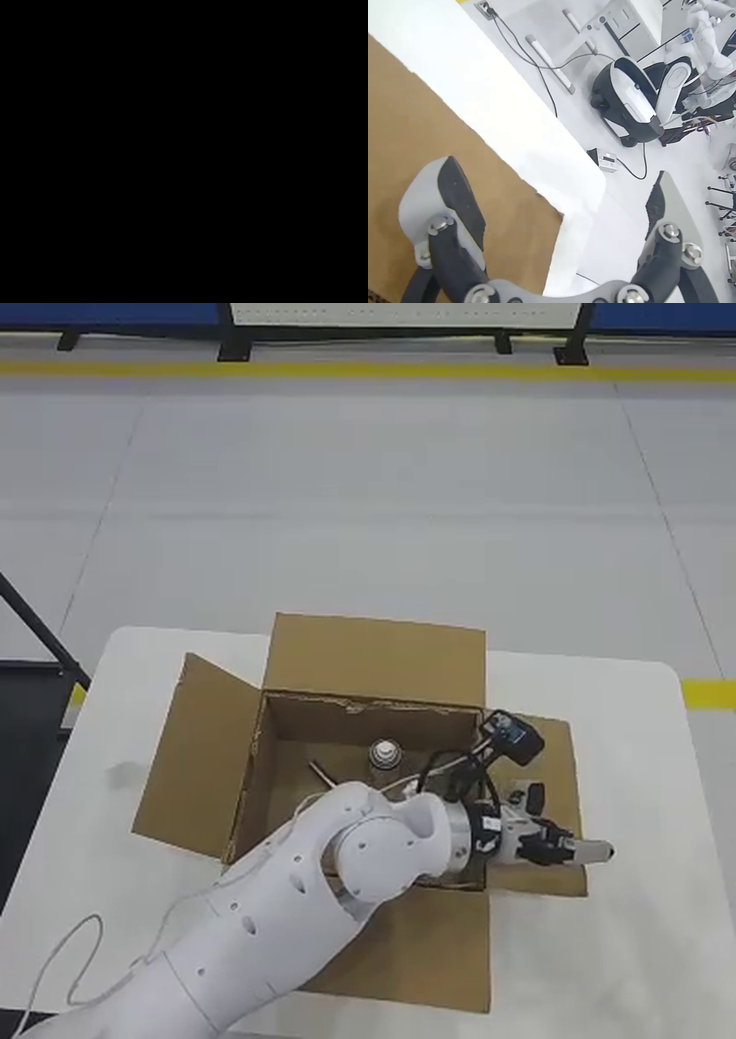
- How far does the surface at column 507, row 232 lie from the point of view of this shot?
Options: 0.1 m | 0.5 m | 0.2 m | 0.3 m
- 0.3 m
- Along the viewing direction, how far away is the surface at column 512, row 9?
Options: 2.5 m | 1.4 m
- 1.4 m
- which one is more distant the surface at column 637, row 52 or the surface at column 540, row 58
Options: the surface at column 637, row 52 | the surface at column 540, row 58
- the surface at column 637, row 52
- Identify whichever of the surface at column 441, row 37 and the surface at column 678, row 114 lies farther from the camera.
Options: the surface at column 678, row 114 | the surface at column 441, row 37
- the surface at column 678, row 114
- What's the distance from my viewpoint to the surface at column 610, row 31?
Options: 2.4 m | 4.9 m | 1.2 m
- 2.4 m
